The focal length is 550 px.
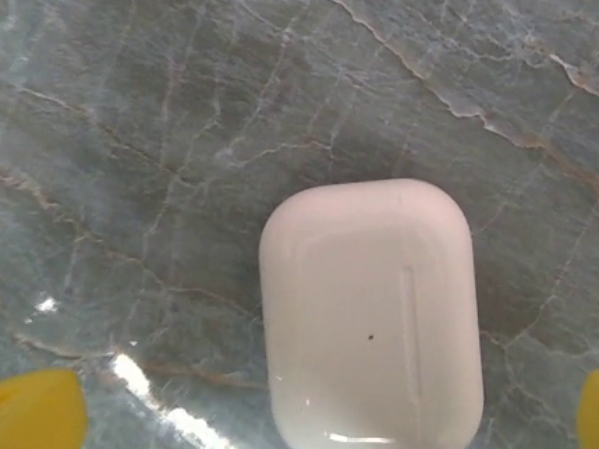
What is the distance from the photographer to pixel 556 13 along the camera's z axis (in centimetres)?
11.9

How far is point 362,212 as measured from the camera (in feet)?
0.35

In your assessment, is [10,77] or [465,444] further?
[10,77]

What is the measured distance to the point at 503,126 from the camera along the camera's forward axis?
0.400ft

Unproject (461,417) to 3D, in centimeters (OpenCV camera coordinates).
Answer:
(3.2, 3.8, 10.9)

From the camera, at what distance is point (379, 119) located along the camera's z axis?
0.12 m

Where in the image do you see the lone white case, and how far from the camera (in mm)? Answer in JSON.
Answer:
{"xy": [372, 322], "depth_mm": 108}

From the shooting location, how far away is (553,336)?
124 mm

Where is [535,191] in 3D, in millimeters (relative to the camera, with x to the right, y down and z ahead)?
(54, -8, 122)

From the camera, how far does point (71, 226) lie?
0.437ft

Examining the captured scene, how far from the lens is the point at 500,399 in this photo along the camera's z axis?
0.415 feet

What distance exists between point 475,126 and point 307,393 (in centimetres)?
6.9

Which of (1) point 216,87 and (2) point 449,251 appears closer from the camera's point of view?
(2) point 449,251

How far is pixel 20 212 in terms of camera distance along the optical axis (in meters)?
0.13

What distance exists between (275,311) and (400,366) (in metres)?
0.03

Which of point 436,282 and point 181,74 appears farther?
point 181,74

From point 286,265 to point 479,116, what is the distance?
0.06 m

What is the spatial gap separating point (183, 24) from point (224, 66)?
14 mm
